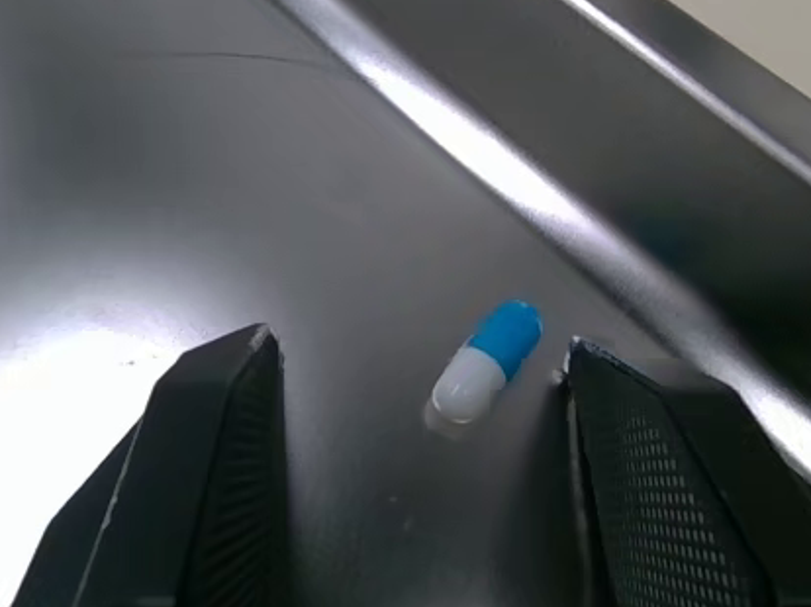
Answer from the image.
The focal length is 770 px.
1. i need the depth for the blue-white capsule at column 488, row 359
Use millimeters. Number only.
102
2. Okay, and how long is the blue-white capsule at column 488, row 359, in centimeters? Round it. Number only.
2
